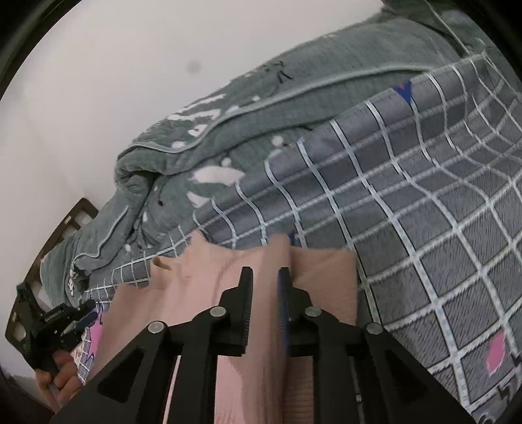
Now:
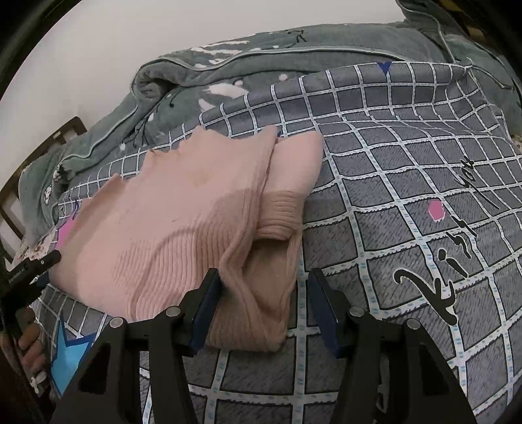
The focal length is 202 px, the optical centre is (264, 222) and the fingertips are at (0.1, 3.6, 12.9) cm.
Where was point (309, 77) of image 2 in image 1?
[311, 140]
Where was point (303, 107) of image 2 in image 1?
[314, 182]
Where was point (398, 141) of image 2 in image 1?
[453, 227]
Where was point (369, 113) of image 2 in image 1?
[400, 166]
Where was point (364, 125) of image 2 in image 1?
[402, 201]
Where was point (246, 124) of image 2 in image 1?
[250, 219]
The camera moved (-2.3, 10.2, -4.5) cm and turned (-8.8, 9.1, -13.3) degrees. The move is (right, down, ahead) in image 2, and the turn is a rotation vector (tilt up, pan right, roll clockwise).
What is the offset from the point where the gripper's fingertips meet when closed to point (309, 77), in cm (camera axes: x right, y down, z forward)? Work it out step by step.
In image 1: (311, 140)
Lens distortion: too large to triangulate
Depth ~ 22.5 cm
Right of the camera ~ 6.2 cm
Down from the camera ~ -20.4 cm
Offset = (right, down, depth) - fingertips = (6.2, -20.4, 22.5) - (0.1, 3.6, 12.9) = (6.1, -24.0, 9.6) cm
Between the fingers? no
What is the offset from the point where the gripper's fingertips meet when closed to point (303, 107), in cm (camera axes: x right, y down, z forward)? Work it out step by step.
In image 1: (314, 182)
Lens distortion: too large to triangulate
Depth ~ 25.1 cm
Right of the camera ~ 5.5 cm
Down from the camera ~ -16.5 cm
Offset = (right, down, depth) - fingertips = (5.5, -16.5, 25.1) - (0.1, 3.6, 12.9) = (5.4, -20.1, 12.2) cm
Between the fingers? no
